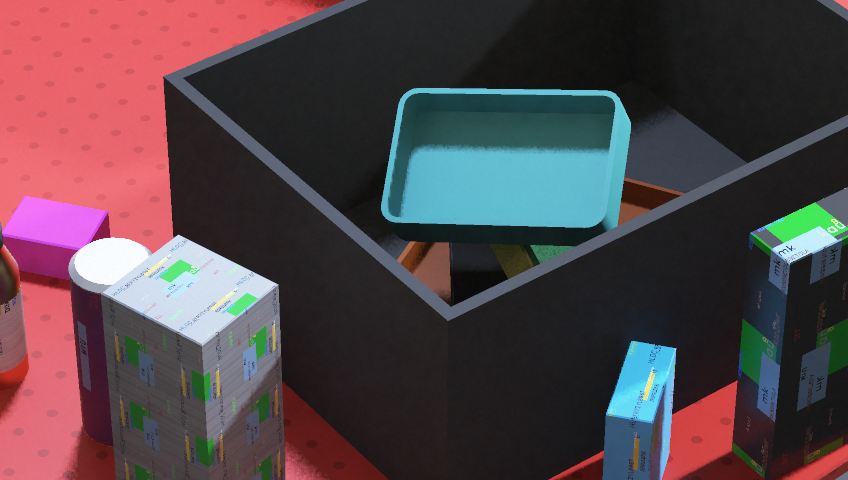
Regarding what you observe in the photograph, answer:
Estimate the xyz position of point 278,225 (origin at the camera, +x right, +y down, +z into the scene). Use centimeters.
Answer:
(-9.0, -0.9, 194.3)

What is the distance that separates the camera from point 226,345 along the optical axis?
1782 mm

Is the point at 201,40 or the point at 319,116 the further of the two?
the point at 201,40

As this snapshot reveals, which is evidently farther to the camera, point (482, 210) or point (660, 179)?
point (660, 179)

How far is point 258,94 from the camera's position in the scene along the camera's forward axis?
204.5 cm

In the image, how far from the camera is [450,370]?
1835 mm

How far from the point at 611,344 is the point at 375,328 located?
148mm

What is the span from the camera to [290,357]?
2002 millimetres

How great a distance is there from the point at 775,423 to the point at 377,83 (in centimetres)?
38.0

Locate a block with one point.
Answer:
(51, 234)

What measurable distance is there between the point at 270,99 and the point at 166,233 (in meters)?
0.15

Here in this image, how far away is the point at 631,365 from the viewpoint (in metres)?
1.90

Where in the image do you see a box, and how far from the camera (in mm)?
[640, 414], 1867 mm

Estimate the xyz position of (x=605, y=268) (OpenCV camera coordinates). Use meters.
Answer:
(0.109, 0.017, 1.876)

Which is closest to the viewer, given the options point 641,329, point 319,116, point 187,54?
point 641,329

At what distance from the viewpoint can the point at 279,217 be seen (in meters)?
1.94

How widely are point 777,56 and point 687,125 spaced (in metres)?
0.13

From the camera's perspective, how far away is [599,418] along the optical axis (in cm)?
195.3

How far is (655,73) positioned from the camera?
7.388 feet
